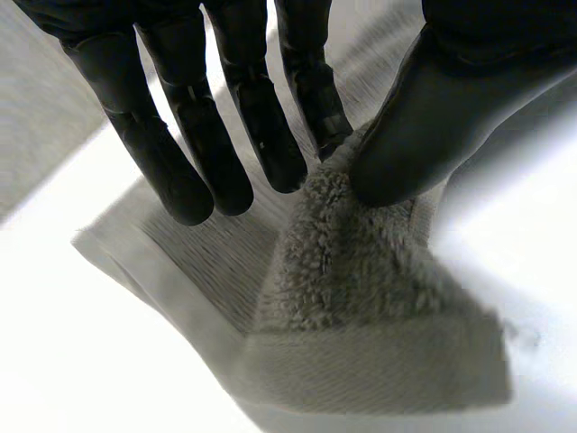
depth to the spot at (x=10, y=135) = 586 millimetres
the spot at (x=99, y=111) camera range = 674 millimetres
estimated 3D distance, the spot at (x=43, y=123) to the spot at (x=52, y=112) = 25 millimetres
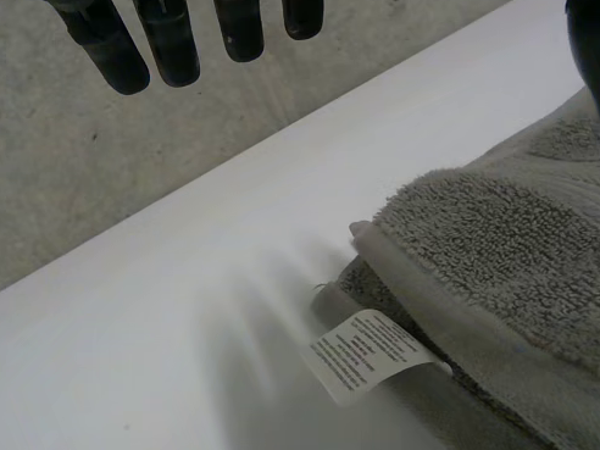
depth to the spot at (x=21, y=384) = 340 millimetres
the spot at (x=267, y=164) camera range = 516 millimetres
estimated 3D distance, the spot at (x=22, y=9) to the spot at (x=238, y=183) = 282 millimetres
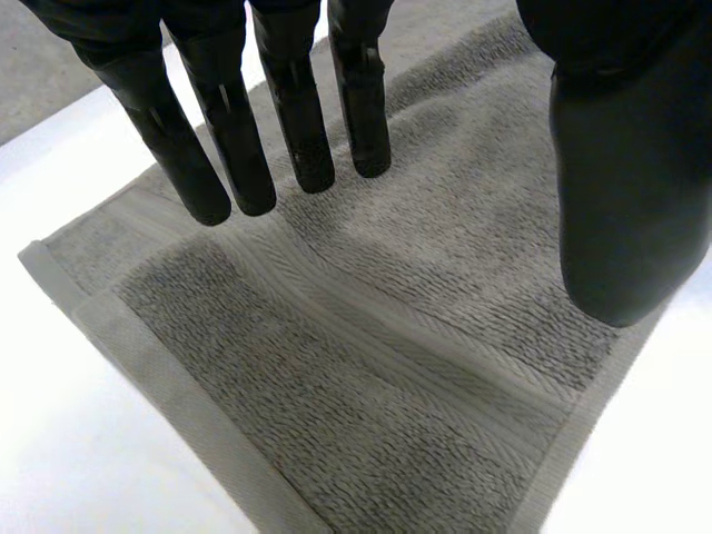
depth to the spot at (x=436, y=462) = 150 millimetres
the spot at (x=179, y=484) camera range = 169 millimetres
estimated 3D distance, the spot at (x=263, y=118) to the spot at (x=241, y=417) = 263 millimetres
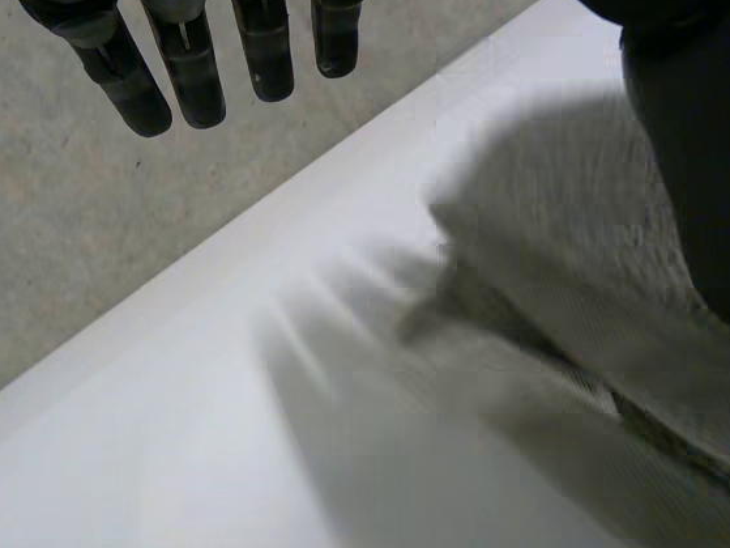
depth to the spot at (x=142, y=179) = 503 millimetres
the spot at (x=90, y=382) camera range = 372 millimetres
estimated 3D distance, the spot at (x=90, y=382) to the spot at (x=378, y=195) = 251 millimetres
